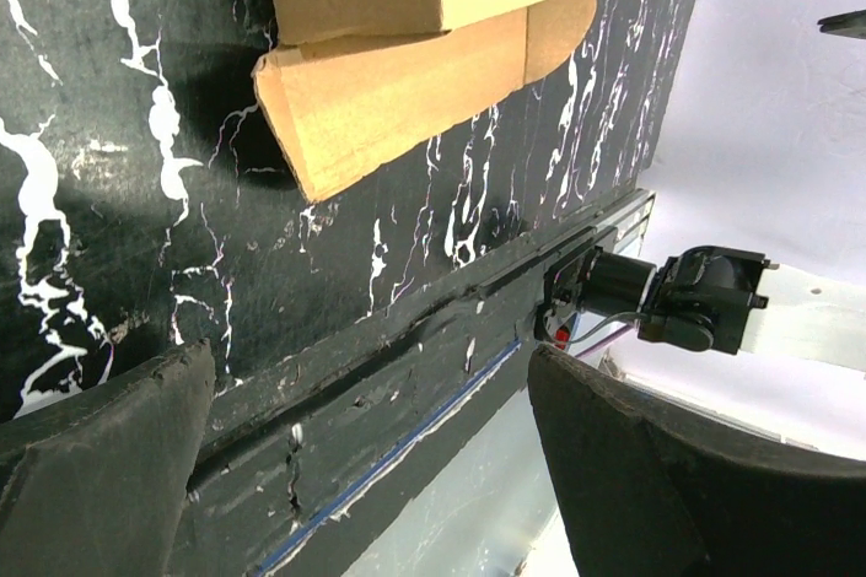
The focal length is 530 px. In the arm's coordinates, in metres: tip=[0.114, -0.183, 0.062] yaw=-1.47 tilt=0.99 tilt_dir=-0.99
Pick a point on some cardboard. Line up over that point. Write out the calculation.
Cardboard: at (359, 95)
Going straight down, the gripper lands at: (246, 298)
Offset right in the image ≈ 0.055 m
Offset up in the image ≈ 0.059 m
Image right, in the arm's axes = (cos(yaw), sin(yaw)) = (cos(-1.47), sin(-1.47)) = (0.101, -0.995)
Image up, in the arm's axes = (-sin(yaw), cos(yaw)) = (0.995, 0.101)
Move = offset right · image right + offset up · image up = 0.055 · (0.101, -0.995) + 0.059 · (0.995, 0.101) = (0.064, -0.049) m
Target = tip + move = (0.114, -0.183) + (0.064, -0.049) = (0.178, -0.232) m
Length of the move = √(0.064² + (-0.049)²) = 0.081 m
Lined up before the move (within 0.02 m)? 0.081 ≥ 0.02, so no
